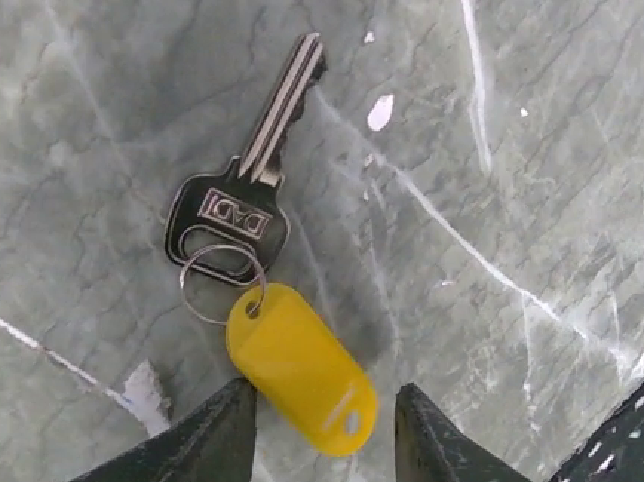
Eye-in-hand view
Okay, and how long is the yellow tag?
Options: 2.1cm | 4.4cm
4.4cm

